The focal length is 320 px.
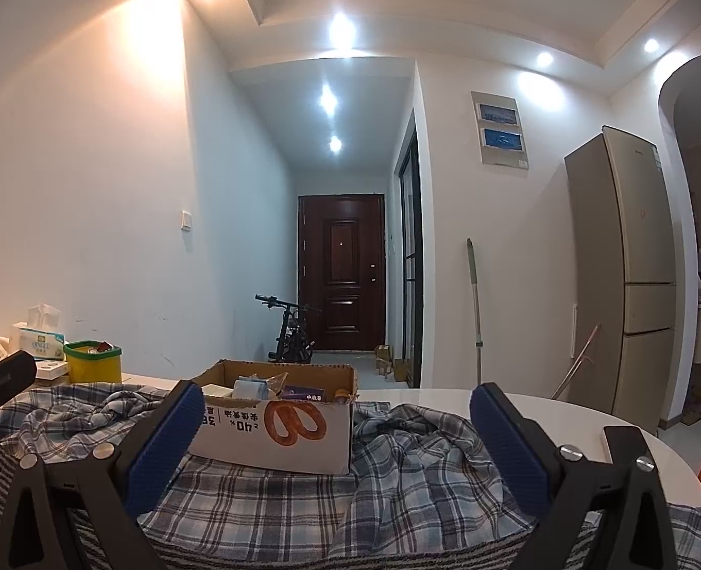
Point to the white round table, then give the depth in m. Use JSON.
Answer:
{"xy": [532, 411], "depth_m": 0.460}

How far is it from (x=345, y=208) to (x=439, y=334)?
311.0 cm

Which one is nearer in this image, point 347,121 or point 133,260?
point 133,260

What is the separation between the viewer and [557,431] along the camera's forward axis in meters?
0.369

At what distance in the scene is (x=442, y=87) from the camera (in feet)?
5.332

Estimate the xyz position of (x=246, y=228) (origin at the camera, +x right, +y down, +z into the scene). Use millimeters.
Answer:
(-804, -444, 2356)

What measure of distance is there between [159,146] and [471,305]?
171.8cm

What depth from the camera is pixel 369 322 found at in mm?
4338

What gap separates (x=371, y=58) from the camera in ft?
5.472

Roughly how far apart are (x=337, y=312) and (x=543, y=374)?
308.3 cm

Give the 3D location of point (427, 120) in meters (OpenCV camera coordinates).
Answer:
(0.455, -0.956, 1.631)

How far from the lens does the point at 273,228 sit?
314.2 cm

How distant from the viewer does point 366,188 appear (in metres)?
4.320

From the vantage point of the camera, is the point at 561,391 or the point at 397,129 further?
the point at 397,129

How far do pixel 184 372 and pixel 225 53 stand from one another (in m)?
1.979

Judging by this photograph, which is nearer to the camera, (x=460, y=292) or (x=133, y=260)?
(x=133, y=260)

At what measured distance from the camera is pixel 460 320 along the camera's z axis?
1.609 metres

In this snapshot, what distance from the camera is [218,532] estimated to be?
0.637ft
